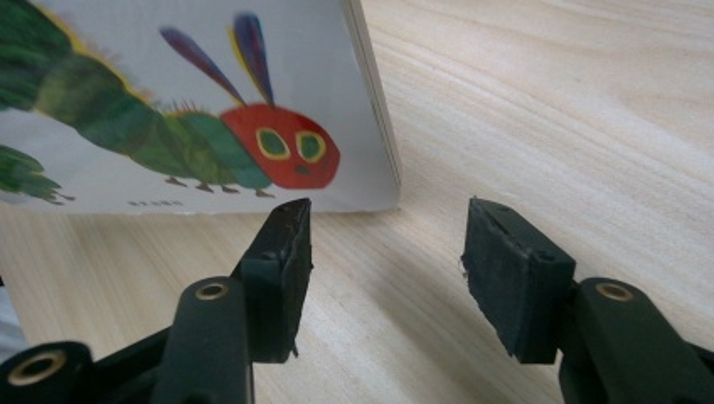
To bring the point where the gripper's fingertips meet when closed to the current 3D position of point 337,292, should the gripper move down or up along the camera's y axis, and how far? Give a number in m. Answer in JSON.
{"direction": "down", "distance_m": 0.027}

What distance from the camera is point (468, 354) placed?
0.116 m

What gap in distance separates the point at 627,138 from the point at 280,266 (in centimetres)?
12.3

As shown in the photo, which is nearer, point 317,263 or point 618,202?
point 618,202

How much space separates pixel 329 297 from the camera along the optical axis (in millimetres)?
138

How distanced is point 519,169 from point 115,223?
0.639 ft

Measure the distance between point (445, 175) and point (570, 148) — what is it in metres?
0.044

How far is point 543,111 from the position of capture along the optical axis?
135mm

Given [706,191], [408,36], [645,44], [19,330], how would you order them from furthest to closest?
[19,330]
[408,36]
[645,44]
[706,191]

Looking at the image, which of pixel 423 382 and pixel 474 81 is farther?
pixel 474 81

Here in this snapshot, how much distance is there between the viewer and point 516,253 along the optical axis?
7.1 cm

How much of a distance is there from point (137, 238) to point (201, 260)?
44 millimetres

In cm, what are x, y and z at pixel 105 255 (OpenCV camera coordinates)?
(-12.8, 2.7, 18.5)

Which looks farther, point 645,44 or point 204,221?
point 204,221

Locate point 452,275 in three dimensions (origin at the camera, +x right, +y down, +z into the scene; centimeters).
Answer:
(3.3, 2.5, 12.6)

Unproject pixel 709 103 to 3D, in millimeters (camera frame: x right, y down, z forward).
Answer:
(114, -32, 118)

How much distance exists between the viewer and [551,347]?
71 millimetres

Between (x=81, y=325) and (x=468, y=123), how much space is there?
0.655ft

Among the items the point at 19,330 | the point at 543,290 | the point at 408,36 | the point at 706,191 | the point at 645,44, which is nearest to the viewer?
the point at 543,290

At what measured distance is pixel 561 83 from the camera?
137mm

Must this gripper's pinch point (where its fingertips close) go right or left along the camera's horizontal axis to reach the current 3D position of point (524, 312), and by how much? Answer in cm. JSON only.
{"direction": "right", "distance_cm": 2.3}

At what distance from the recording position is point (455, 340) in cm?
11.9

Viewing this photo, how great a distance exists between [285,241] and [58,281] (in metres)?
0.185

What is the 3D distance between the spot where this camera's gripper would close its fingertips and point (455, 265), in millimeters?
33

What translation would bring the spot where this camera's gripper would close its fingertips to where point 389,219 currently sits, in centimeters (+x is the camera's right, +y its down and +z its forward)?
(0.4, 0.0, 2.8)

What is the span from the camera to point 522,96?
140mm

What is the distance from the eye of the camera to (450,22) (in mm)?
164
